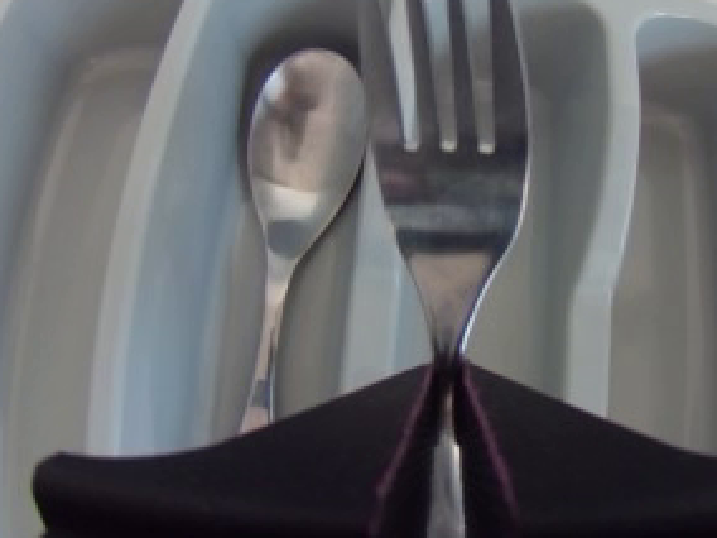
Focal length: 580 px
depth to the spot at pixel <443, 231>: 95 millimetres
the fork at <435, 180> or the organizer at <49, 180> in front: The fork
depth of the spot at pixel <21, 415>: 186 millimetres
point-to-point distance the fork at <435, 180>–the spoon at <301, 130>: 97 millimetres
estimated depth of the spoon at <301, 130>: 183 millimetres
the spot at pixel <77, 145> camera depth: 208 millimetres
